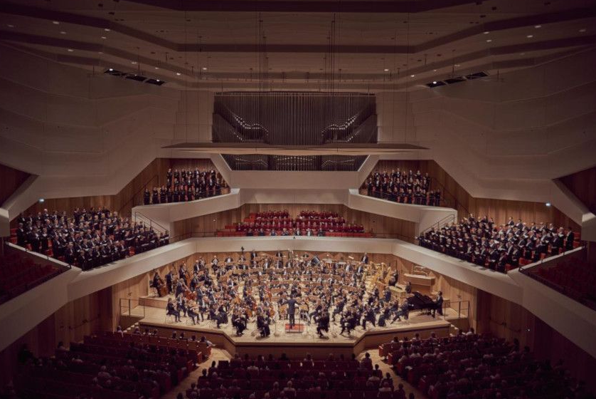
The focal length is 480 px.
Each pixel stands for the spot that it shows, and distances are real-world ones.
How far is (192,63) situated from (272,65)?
2.46 meters

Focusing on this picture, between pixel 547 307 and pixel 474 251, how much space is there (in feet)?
11.5

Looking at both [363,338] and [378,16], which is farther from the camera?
[363,338]

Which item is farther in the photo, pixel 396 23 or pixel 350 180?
pixel 350 180

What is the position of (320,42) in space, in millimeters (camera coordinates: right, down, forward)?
(582, -4085, 12619)

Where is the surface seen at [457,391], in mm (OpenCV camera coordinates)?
(2874, 3452, 8747)

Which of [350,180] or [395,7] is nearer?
[395,7]

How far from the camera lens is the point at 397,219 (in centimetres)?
1882

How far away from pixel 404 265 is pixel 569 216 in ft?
22.0

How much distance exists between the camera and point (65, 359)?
32.2ft

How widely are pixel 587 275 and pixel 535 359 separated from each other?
2729mm

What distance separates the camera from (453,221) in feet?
51.7

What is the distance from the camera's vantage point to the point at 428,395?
32.1 ft

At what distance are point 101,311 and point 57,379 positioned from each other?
5.46 meters

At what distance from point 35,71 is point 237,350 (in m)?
8.95

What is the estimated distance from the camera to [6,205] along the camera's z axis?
11.4 meters

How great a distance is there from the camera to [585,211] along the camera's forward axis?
1144 cm

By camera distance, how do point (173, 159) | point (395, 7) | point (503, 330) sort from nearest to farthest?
point (395, 7) < point (503, 330) < point (173, 159)

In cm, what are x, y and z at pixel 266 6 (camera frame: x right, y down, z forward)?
(-63, -382, 961)

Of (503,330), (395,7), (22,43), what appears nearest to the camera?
(395,7)

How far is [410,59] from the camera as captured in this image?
14108 mm

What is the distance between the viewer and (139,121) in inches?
651

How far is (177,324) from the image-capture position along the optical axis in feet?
43.6
